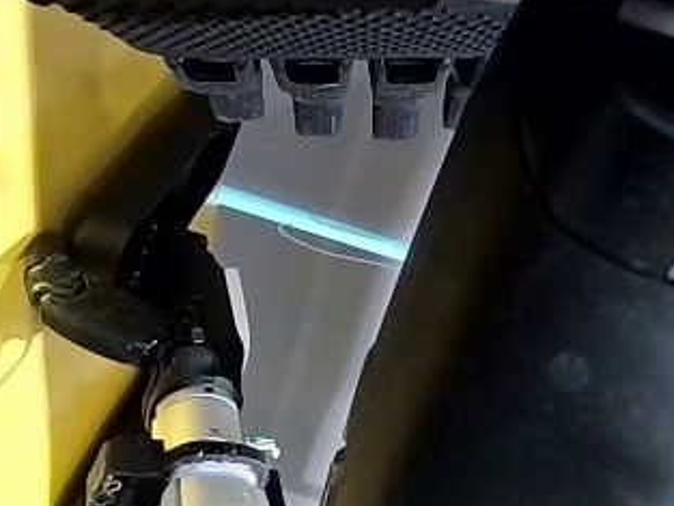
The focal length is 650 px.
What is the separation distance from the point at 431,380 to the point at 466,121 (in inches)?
1.13

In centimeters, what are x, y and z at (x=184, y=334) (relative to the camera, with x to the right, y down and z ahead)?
(-8.7, 4.5, 38.7)

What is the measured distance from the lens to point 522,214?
0.06 meters

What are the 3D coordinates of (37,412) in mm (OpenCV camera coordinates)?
(-211, 110, 494)

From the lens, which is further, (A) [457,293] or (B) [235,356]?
(B) [235,356]

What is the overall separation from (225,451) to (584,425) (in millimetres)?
293

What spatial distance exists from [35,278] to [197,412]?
0.438 ft

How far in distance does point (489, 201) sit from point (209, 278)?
1.236 feet

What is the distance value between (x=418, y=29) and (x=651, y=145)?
0.04m

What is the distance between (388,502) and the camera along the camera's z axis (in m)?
0.08

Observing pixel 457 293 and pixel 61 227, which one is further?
pixel 61 227

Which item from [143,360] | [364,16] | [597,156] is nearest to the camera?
[597,156]

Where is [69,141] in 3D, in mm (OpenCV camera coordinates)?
(-162, -69, 402)

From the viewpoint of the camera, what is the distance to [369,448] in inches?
3.41

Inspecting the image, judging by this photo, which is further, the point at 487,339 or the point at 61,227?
the point at 61,227

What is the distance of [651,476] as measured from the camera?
69 millimetres

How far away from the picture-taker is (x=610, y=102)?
0.05 meters

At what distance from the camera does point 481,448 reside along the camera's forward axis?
0.240ft

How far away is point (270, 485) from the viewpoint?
34.7 centimetres

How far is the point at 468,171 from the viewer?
2.61 inches

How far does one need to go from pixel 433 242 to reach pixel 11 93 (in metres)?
0.33

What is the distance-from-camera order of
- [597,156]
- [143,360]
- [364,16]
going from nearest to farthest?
[597,156], [364,16], [143,360]

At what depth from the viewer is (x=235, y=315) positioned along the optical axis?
41.8 cm
